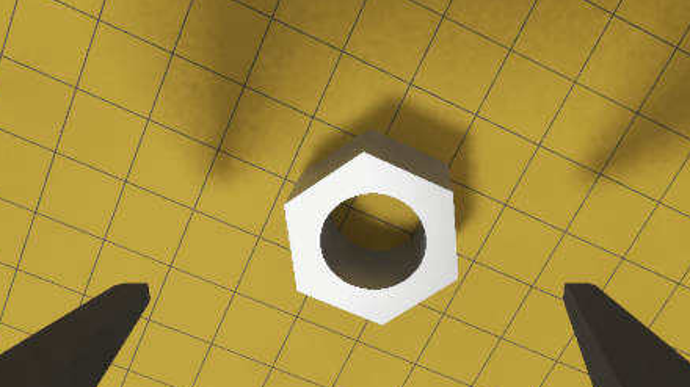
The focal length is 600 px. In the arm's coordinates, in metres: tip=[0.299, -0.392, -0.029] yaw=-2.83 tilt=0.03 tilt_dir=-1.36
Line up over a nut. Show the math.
Nut: at (361, 268)
Spot straight below the gripper: (369, 223)
Offset right in the picture ≈ -0.001 m
Offset up in the picture ≈ -0.007 m
Picture right, in the arm's axes = (cos(yaw), sin(yaw)) = (cos(-2.83), sin(-2.83)) = (-0.952, -0.307)
Picture up, in the arm's axes = (-sin(yaw), cos(yaw)) = (0.307, -0.952)
Move = offset right × picture right + offset up × picture up = -0.001 × (-0.952, -0.307) + (-0.007) × (0.307, -0.952) = (-0.001, 0.007) m
Goal = tip + move = (0.299, -0.392) + (-0.001, 0.007) = (0.298, -0.385) m
Distance to move = √((-0.001)² + 0.007²) = 0.007 m
Lined up to begin with (within 0.02 m)? 0.007 < 0.02, so yes
